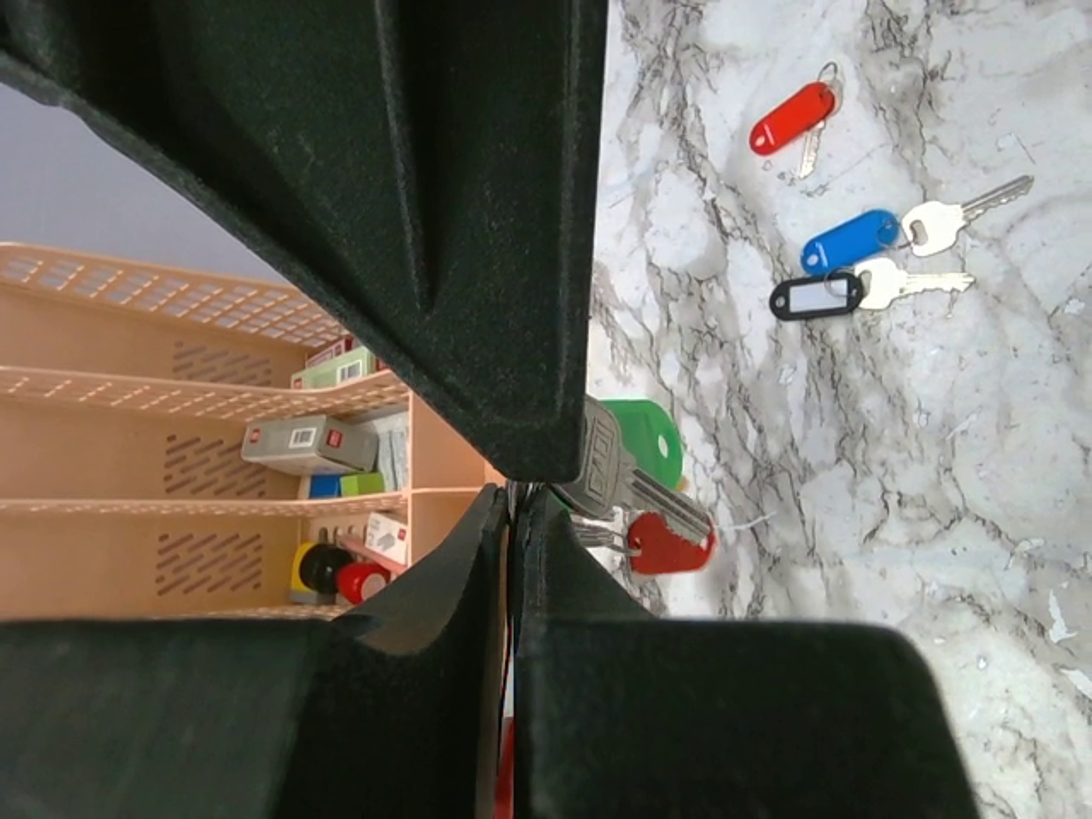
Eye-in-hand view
Looking at the image, the red key located at (809, 106) is positioned relative to the blue key located at (871, 234) in this vertical direction: up.
Answer: to be horizontally centred in the photo, the red key located at (809, 106) moves left.
To bring the blue key located at (871, 234) to the horizontal middle of the image, push it to the left.
